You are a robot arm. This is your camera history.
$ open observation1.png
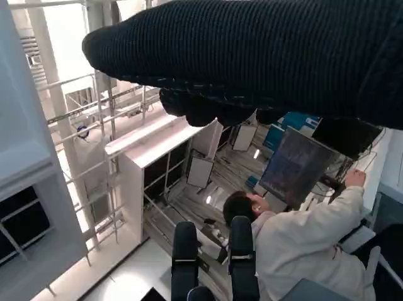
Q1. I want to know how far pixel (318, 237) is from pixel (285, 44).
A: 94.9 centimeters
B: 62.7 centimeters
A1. A: 94.9 centimeters

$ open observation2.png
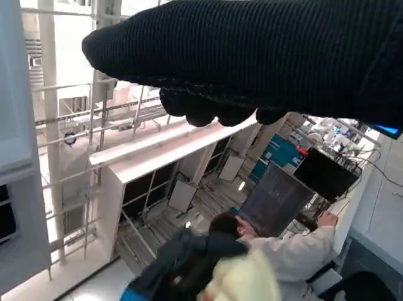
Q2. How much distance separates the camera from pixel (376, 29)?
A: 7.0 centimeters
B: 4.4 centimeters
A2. B: 4.4 centimeters

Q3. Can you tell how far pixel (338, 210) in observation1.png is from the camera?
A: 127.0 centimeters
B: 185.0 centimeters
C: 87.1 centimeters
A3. C: 87.1 centimeters

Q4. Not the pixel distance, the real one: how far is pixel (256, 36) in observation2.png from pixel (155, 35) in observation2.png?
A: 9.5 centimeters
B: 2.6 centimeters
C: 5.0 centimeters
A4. B: 2.6 centimeters

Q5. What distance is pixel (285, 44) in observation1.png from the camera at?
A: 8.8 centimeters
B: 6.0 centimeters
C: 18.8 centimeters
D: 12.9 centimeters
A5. B: 6.0 centimeters

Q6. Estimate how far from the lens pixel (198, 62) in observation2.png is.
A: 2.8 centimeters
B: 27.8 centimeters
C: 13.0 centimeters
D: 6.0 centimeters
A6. D: 6.0 centimeters

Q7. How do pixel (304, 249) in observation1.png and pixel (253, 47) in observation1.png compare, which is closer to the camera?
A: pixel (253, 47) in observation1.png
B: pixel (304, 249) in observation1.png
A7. A: pixel (253, 47) in observation1.png

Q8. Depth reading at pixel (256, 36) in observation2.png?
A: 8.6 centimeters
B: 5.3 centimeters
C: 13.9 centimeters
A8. B: 5.3 centimeters

